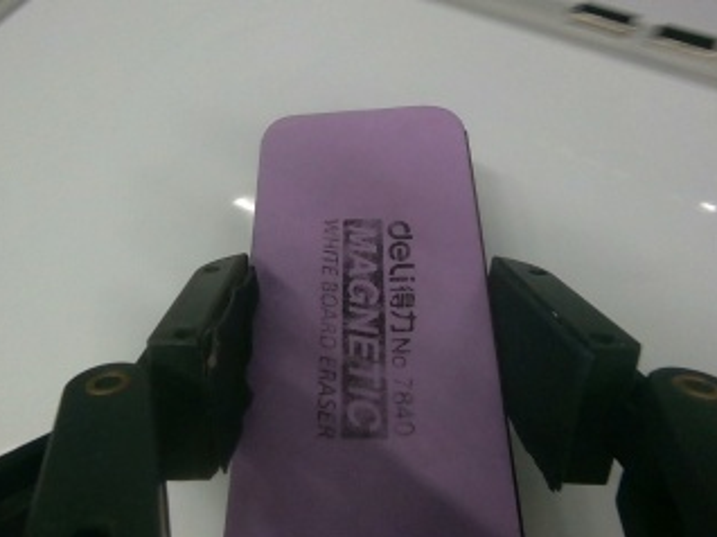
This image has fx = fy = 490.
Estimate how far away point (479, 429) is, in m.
0.08
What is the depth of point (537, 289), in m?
0.08
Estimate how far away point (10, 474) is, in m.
0.06
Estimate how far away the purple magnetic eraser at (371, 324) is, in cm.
8.5
